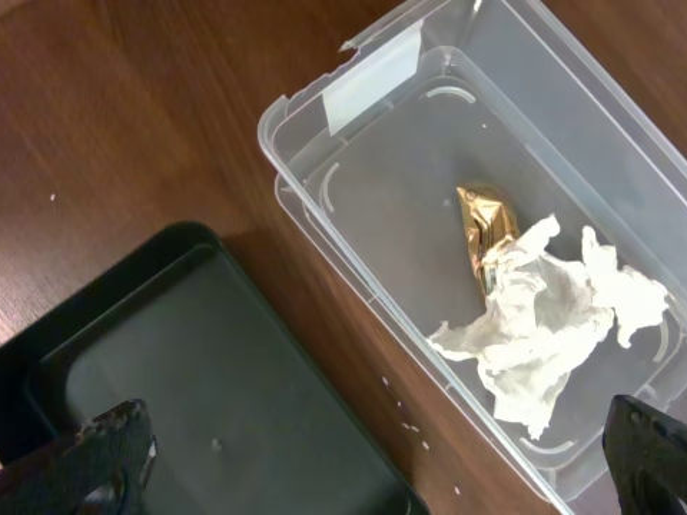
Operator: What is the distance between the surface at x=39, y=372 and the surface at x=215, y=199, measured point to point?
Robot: 174 millimetres
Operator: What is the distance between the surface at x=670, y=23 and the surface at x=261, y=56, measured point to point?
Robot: 352 millimetres
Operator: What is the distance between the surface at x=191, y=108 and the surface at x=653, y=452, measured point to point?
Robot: 377 millimetres
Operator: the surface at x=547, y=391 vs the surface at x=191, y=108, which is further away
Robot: the surface at x=191, y=108
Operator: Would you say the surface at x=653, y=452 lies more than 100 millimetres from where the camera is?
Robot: no
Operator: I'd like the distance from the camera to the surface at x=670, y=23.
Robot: 378 millimetres
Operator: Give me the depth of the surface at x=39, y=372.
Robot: 347 millimetres
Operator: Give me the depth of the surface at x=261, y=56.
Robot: 379 millimetres
